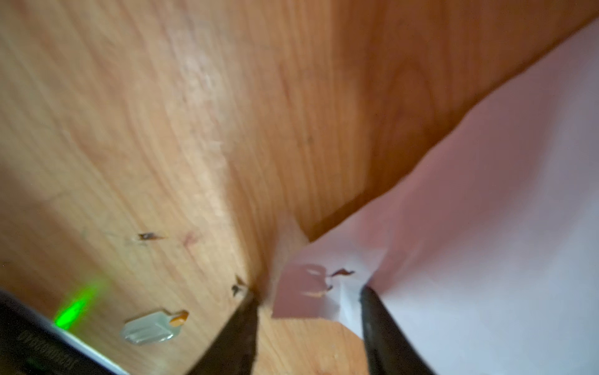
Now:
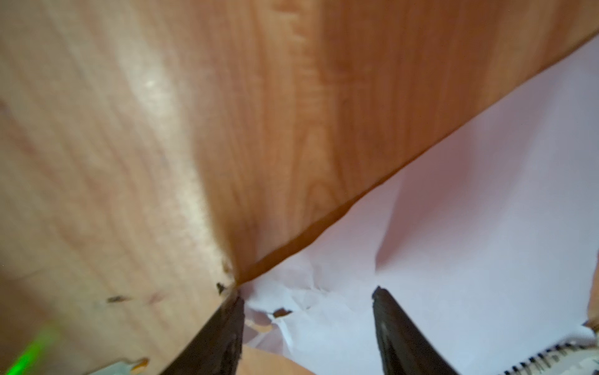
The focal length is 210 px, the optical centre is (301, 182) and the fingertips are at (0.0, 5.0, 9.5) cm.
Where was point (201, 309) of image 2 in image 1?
[241, 258]
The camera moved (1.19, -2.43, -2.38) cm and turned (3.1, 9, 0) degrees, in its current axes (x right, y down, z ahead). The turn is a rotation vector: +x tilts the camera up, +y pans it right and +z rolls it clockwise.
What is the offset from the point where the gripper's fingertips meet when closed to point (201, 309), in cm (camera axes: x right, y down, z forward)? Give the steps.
In image 1: (241, 258)
Lens distortion: small, but non-square pixels can throw off triangulation
Estimated depth: about 9.9 cm
Right of the camera: about -4.8 cm
Down from the camera: about 5.6 cm
Offset = (right, down, depth) - fingertips = (-4.8, 5.6, 9.9) - (0.0, 5.0, 9.5) = (-4.8, 0.6, 0.4) cm
Between the fingers? maybe
